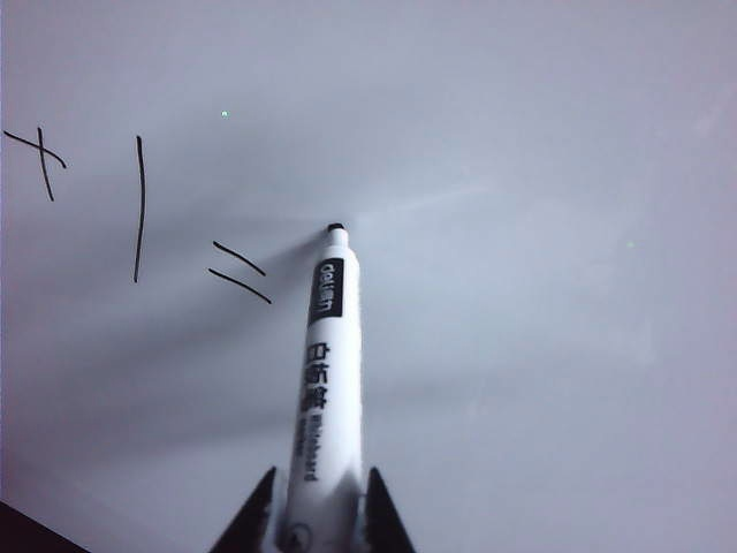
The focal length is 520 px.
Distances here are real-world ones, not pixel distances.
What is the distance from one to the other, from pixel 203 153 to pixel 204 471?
0.613 ft

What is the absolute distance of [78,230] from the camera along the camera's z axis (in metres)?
0.24

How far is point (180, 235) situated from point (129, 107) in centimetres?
5.2

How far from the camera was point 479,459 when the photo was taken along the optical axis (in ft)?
0.72

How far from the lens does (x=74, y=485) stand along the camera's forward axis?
35.8cm

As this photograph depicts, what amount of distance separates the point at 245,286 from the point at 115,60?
0.316ft

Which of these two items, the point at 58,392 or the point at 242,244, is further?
the point at 58,392

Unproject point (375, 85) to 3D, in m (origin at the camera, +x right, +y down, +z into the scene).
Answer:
(0.000, -0.059, 0.164)

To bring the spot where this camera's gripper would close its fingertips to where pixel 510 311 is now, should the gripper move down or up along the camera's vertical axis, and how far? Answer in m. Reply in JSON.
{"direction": "up", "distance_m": 0.024}

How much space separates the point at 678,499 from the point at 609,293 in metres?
0.09

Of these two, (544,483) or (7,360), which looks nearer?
(544,483)

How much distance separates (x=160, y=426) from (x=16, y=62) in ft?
0.62

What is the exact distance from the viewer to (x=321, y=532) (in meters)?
0.08

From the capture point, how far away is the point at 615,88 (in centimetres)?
14.2

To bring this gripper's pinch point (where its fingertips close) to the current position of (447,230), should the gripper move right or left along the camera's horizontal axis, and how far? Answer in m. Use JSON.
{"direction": "right", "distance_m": 0.033}

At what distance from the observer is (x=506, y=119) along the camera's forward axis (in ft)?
0.51

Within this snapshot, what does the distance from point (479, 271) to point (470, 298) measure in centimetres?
1.2

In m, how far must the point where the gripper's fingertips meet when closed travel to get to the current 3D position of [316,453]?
0.01

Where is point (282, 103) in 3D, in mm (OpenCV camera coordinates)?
(-31, -58, 177)

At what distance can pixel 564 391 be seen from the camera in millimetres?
190

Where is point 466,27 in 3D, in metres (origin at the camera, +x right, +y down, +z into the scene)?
(0.026, -0.070, 0.148)

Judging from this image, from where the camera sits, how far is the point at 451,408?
0.697ft

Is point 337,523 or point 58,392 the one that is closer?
point 337,523

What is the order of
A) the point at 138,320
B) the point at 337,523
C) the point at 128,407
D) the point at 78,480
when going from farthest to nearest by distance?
the point at 78,480 → the point at 128,407 → the point at 138,320 → the point at 337,523

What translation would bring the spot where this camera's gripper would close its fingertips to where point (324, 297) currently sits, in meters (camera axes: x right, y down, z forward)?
(-0.005, -0.031, 0.050)

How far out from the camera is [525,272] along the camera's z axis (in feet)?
0.57

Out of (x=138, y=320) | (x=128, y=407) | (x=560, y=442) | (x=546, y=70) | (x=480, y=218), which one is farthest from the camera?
(x=128, y=407)
